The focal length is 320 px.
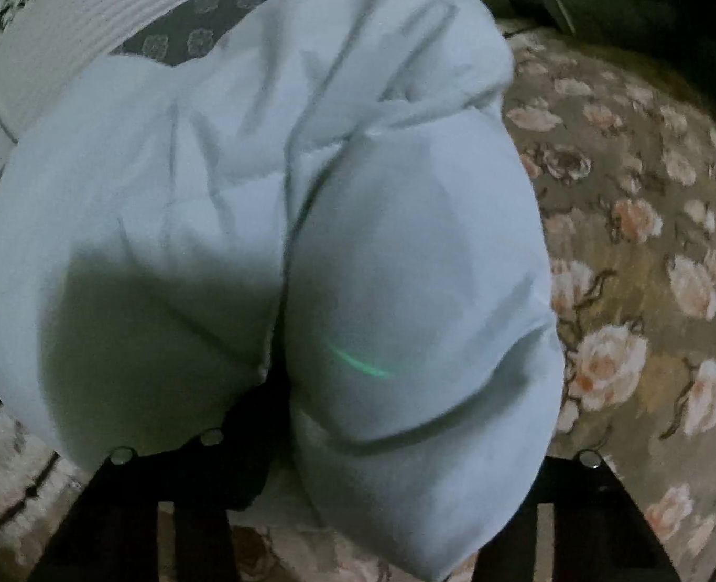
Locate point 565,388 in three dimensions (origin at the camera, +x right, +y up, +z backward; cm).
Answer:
(9.4, -4.4, -12.0)

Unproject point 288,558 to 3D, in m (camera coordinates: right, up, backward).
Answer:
(-0.033, -0.128, -0.114)

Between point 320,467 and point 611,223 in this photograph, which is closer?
point 320,467

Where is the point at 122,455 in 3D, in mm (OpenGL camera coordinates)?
(-63, -44, -61)

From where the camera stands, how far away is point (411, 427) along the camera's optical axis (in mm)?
62

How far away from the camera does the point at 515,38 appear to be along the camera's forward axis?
0.327m

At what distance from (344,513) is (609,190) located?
0.232 m

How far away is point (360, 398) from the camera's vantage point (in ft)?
0.214

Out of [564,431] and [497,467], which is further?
[564,431]

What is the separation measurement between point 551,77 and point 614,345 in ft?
1.002

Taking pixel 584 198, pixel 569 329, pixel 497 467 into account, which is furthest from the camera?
pixel 584 198

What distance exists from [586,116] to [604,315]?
0.203 m

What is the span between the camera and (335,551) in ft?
0.367

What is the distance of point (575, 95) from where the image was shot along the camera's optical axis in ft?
0.736

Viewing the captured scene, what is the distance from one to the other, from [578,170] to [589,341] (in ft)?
0.418

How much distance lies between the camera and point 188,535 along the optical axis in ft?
0.147

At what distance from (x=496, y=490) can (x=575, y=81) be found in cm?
39.2

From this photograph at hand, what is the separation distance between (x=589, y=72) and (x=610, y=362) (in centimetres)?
35.9

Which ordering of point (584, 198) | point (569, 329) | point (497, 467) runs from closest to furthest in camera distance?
point (497, 467) < point (569, 329) < point (584, 198)

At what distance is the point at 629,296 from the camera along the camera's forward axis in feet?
0.417

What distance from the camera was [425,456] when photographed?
5.7 centimetres

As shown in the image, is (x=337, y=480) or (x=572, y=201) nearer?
(x=337, y=480)

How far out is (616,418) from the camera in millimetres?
104
